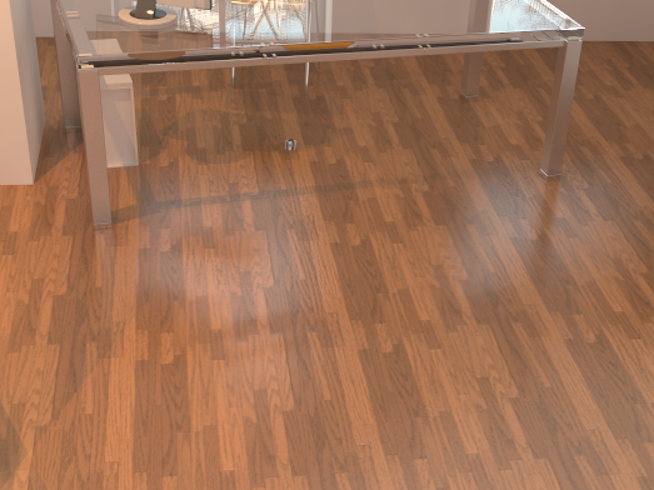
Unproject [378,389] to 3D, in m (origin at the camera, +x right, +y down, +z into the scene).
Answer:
(0.18, 0.51, 3.89)

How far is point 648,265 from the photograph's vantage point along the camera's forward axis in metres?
4.71

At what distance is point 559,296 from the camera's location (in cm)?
447

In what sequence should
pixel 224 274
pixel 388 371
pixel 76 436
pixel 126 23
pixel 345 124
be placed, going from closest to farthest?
1. pixel 76 436
2. pixel 388 371
3. pixel 224 274
4. pixel 126 23
5. pixel 345 124

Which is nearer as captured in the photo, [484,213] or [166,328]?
[166,328]

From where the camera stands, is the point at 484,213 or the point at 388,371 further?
the point at 484,213

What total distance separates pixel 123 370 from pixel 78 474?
0.55 meters

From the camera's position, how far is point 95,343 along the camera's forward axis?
4.08 m

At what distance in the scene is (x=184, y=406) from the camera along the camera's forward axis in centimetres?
377

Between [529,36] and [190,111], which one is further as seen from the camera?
[190,111]

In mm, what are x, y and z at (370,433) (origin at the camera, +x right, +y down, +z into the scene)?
(145, 629, 3674)

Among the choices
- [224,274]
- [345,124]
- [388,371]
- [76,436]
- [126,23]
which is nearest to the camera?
[76,436]

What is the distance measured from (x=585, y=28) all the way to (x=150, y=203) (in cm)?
346

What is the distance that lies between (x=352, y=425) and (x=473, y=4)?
7.95 ft

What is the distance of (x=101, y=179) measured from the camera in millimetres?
4742

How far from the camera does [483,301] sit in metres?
4.41

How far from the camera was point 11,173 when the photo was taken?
5113 mm

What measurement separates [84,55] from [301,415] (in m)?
1.72

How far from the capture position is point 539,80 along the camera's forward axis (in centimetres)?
655

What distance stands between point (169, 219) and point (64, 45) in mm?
1145

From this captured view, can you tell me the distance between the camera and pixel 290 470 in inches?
138

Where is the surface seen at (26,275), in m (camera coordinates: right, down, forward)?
(-1.17, 0.13, 4.47)

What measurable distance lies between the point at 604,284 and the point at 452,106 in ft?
6.21
